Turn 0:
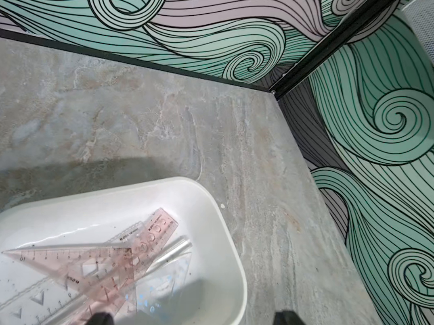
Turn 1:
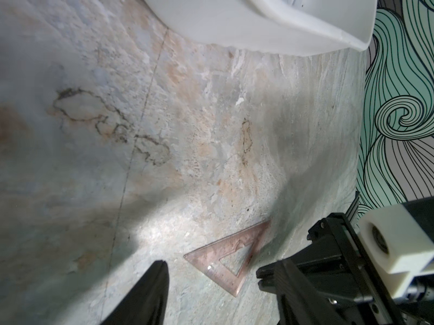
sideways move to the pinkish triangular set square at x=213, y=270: left by 7 millimeters
